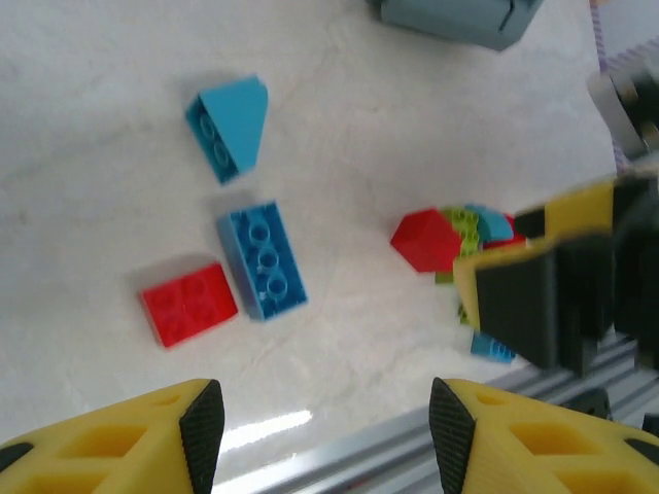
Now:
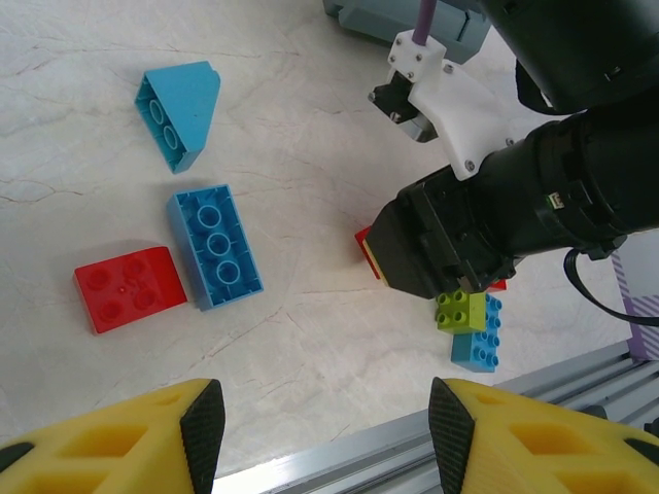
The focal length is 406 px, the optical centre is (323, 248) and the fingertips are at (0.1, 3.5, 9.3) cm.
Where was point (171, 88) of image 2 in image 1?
[224, 107]
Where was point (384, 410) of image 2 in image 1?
[409, 400]
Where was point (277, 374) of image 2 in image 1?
[316, 372]
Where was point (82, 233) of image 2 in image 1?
[143, 250]
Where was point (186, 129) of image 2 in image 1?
[238, 148]
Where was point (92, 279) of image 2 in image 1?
[158, 300]
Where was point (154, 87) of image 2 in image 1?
[207, 107]
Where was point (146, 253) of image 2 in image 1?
[203, 272]
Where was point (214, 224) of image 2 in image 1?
[263, 239]
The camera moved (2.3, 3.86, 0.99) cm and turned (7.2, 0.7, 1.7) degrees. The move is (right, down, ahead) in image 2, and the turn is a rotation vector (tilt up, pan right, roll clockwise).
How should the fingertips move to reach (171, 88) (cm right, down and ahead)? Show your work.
In image 1: (224, 107)
Lens distortion: small
Corrected for the turn = (224, 107) rotated by (-7.2, -0.7, -1.7) degrees = (219, 165)
Parallax in y = 165 - 88 = 77 px
Pixels from centre = 165 - 248 = -83 px
Depth = (focal length · move down - pixels from centre · move ahead) / parallax = (406 · 3.86 - (-83) · 0.99) / 77 = (1567.16 - (-82.17)) / 77 = 1649.33 / 77 = 21.4 cm
Right of the camera = (x - centre x) · depth / focal length = (171 - 323) · 21.4 / 406 = -8.0 cm
Down from the camera = (y - centre y) · depth / focal length = (88 - 248) · 21.4 / 406 = -8.4 cm
Offset = (right, down, depth) - fingertips = (-8.0, -8.4, 21.4) - (0.1, 3.5, 9.3) = (-8.1, -11.9, 12.1) cm
If I closed now, would that point be between the fingertips? no
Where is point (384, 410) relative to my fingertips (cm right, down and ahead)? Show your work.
In image 1: (409, 400)
Lens distortion: small
Corrected for the turn = (409, 400) rotated by (-7.2, -0.7, -1.7) degrees = (414, 458)
Parallax in y = 458 - 410 = 48 px
Pixels from centre = 458 - 248 = 210 px
Depth = (focal length · move down - pixels from centre · move ahead) / parallax = (406 · 3.86 - 210 · 0.99) / 48 = (1567.16 - 207.9) / 48 = 1359.26 / 48 = 28.3 cm
Right of the camera = (x - centre x) · depth / focal length = (384 - 323) · 28.3 / 406 = 4.3 cm
Down from the camera = (y - centre y) · depth / focal length = (410 - 248) · 28.3 / 406 = 11.3 cm
Offset = (right, down, depth) - fingertips = (4.3, 11.3, 28.3) - (0.1, 3.5, 9.3) = (4.2, 7.8, 19.0) cm
If I closed now, would that point be between the fingertips? no
